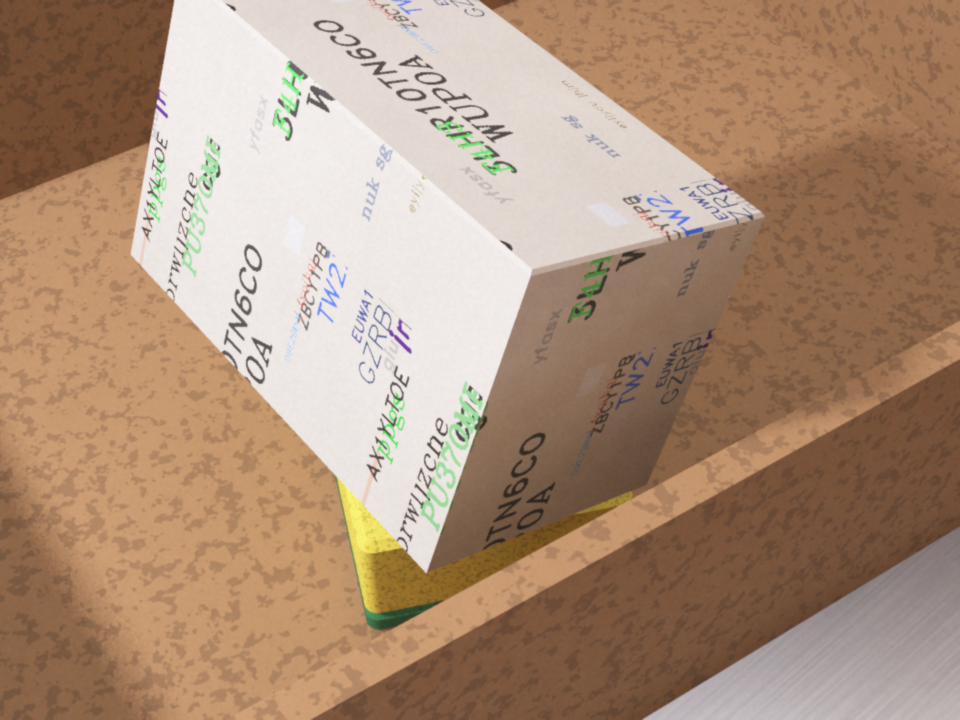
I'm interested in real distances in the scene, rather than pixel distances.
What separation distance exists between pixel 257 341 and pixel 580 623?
9.6 cm

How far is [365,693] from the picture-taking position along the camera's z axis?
11.21 inches

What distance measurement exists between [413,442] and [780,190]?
0.693ft

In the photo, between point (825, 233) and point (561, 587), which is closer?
point (561, 587)

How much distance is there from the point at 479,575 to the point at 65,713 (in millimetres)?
100

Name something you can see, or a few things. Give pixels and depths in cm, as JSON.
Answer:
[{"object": "box", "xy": [434, 255], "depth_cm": 29.8}]

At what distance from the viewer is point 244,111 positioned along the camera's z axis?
334mm

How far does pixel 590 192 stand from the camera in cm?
30.9

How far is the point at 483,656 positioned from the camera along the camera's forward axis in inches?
11.85

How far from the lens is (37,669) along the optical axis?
371 millimetres

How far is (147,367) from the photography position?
437 mm

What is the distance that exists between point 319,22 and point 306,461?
12.5 cm

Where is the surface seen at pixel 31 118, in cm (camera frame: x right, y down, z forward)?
(-13.5, -7.2, 47.3)

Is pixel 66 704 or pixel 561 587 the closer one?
pixel 561 587

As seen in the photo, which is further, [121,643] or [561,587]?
[121,643]

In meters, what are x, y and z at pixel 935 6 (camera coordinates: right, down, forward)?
(0.138, -0.107, 0.476)

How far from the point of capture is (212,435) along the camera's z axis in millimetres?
420

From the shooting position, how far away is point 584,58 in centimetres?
53.2
